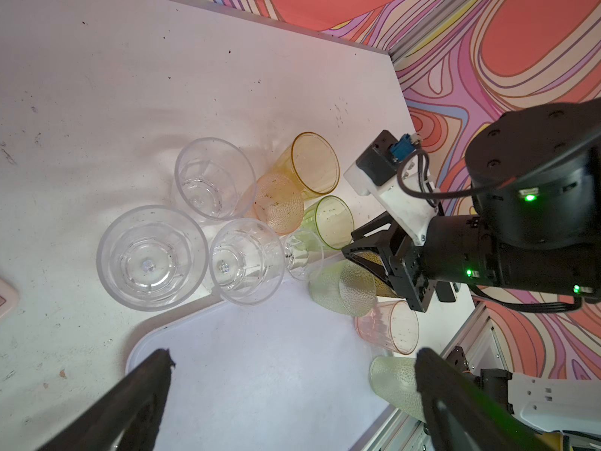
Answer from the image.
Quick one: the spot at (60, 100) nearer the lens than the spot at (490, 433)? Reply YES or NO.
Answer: NO
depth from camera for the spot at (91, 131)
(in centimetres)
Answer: 27.1
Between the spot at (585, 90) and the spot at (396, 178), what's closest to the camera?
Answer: spot at (396, 178)
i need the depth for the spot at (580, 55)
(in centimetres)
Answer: 50.5
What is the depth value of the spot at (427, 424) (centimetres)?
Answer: 8.9
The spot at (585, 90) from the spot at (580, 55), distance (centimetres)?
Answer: 6.4
